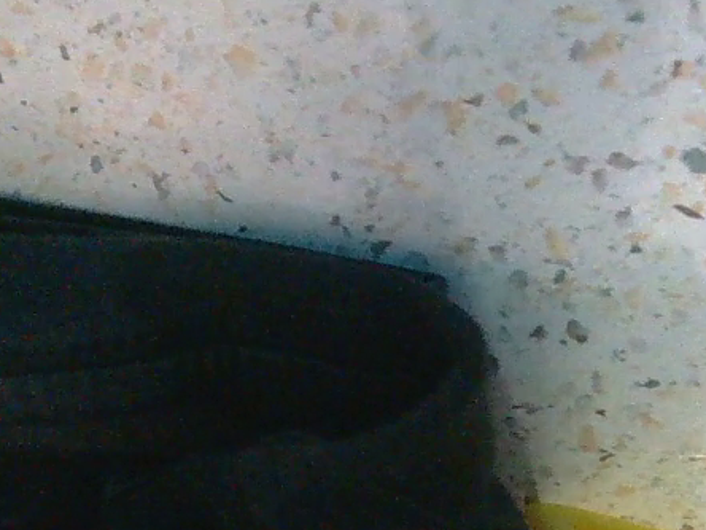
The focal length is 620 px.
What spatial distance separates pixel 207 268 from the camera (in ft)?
0.269

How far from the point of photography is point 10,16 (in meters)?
0.084

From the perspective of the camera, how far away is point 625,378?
7.9cm

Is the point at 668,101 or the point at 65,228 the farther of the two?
the point at 65,228

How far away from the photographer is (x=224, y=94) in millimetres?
80

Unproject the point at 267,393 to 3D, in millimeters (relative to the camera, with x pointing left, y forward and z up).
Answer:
(12, 85, -18)

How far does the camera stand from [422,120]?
75 millimetres

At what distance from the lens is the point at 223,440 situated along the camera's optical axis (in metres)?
0.088

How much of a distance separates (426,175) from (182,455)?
0.052 m

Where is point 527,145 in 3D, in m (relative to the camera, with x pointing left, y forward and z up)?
(-0.020, 0.073, 0.014)

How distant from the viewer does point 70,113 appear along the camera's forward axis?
0.283ft

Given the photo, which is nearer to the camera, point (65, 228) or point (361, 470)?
point (361, 470)

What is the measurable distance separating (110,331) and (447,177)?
50mm

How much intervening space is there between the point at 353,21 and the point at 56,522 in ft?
0.275

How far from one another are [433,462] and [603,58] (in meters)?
0.049

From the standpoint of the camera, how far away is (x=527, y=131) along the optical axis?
0.073 metres

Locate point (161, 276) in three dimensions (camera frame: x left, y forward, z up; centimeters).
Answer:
(2.5, 8.3, -0.2)

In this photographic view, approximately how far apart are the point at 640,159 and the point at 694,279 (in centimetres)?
1.6

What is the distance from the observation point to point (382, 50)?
74 millimetres
